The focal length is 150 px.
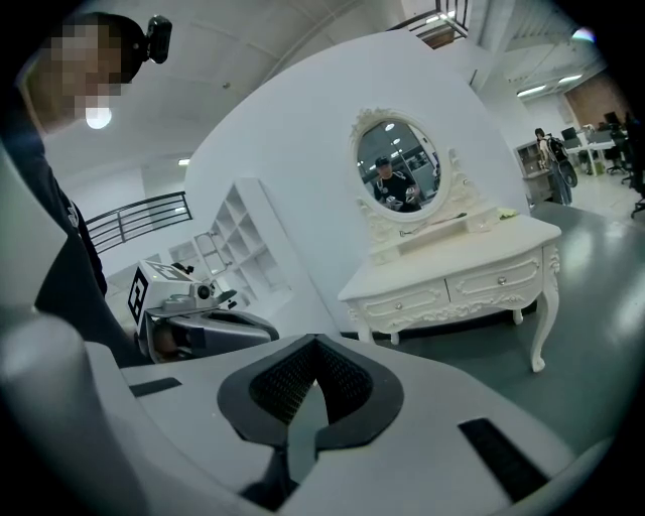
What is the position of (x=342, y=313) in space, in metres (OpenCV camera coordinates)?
(0.172, 0.487, 1.258)

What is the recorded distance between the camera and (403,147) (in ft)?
2.24

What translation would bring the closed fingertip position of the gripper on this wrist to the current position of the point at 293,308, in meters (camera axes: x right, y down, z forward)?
(-0.220, 0.359, 1.064)

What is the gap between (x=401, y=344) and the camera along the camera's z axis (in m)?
1.01

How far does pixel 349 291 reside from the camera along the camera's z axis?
726mm

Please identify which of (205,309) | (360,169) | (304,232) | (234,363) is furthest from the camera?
(304,232)

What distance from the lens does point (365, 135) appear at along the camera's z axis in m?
0.74

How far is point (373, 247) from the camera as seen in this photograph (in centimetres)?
91.2

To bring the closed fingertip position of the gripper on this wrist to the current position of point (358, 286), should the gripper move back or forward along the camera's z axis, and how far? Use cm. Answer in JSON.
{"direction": "forward", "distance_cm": 61.9}

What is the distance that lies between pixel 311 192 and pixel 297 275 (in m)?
0.67

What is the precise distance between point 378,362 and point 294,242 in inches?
48.06

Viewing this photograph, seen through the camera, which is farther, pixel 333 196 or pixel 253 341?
pixel 333 196

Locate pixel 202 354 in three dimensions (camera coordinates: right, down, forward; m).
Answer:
(-0.104, 0.084, 0.098)

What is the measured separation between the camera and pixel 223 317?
148 mm

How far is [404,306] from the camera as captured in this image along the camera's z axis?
1.823 feet

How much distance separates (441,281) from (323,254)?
2.684 ft

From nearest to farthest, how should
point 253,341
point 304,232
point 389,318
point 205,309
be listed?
point 253,341 < point 205,309 < point 389,318 < point 304,232

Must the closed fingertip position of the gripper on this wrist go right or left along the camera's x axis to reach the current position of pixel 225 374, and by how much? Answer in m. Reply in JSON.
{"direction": "left", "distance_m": 0.034}

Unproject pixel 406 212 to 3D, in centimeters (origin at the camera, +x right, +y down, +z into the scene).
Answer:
(48.3, -25.9, 78.6)

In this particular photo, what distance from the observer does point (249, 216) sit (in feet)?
3.87

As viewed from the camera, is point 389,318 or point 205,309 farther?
point 389,318

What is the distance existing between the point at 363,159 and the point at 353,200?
0.26 m

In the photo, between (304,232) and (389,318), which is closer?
(389,318)

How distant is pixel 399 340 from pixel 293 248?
1.15 m

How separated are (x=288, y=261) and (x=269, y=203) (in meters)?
0.54

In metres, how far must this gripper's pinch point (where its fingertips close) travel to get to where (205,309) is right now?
0.14

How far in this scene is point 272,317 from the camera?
105.2cm
